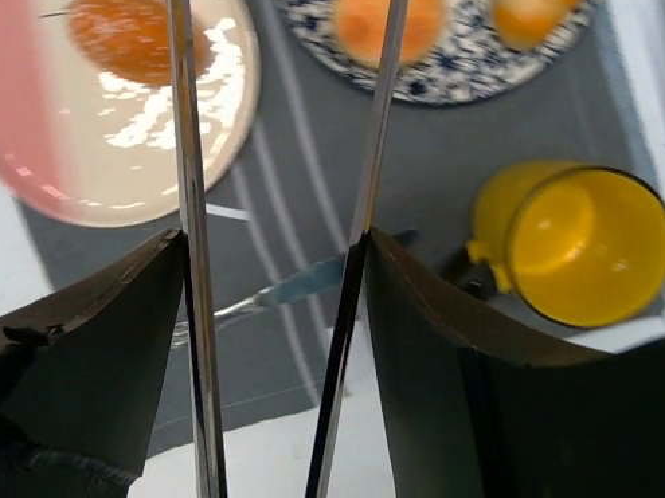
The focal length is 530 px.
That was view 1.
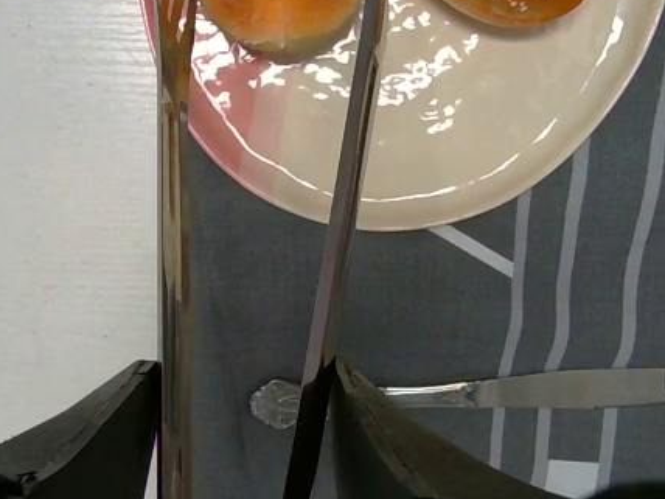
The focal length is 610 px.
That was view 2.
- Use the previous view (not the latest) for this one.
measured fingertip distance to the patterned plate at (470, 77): 0.23 m.
